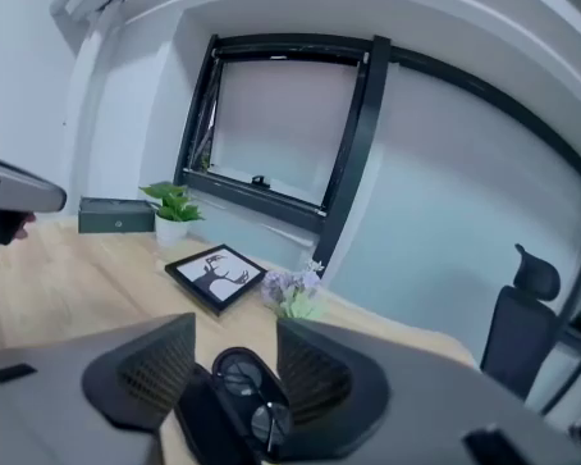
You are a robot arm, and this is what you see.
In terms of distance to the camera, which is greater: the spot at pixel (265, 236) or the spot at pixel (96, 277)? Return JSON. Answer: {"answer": "spot at pixel (265, 236)"}
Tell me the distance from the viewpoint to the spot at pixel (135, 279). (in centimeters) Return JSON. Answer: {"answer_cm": 32.4}
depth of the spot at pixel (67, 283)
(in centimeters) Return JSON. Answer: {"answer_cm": 20.9}
